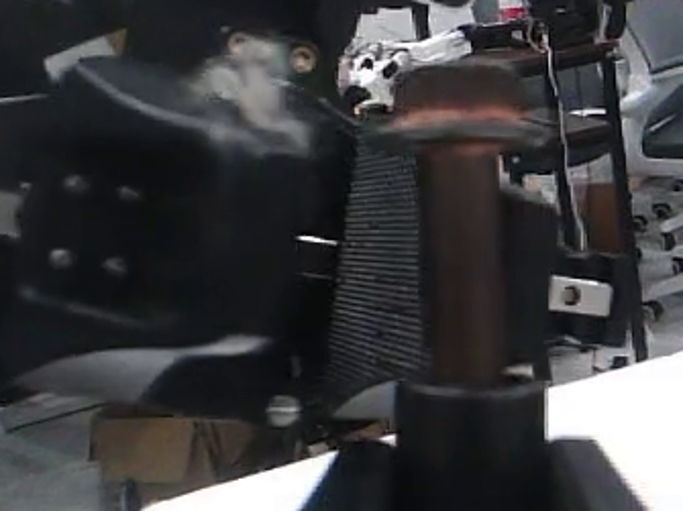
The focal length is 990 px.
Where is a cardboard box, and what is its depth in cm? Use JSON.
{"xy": [174, 457], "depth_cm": 199.1}
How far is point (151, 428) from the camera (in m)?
2.00
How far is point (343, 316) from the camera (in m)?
0.18
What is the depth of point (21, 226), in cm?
16.2
